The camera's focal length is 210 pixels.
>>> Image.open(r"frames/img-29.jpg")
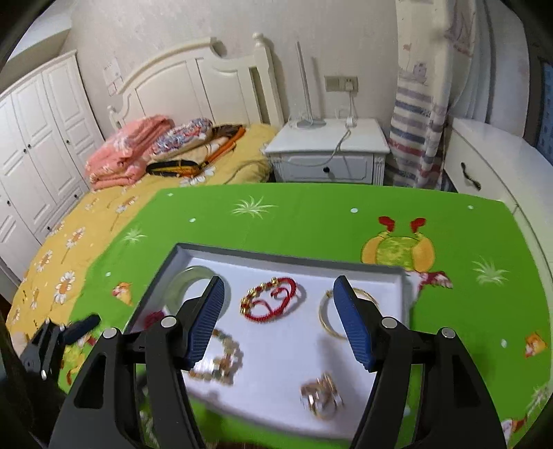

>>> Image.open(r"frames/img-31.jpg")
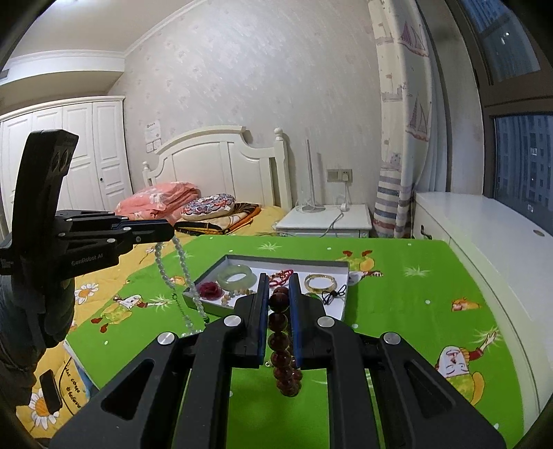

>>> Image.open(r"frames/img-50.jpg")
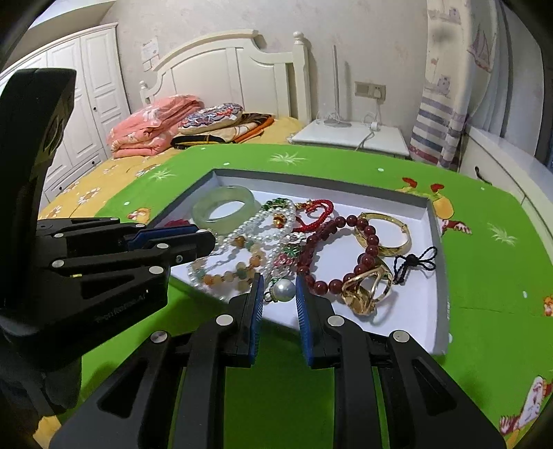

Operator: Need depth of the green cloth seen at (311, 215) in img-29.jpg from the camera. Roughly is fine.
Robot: roughly 0.31 meters
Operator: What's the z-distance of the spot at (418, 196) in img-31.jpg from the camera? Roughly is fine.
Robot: roughly 0.72 meters
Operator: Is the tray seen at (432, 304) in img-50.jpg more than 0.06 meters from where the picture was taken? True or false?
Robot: true
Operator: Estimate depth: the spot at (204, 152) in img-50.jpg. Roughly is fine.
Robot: roughly 0.45 meters
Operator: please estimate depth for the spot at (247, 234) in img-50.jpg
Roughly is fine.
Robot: roughly 0.22 meters
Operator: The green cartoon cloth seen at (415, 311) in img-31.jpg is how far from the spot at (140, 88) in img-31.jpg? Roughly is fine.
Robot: roughly 2.80 meters
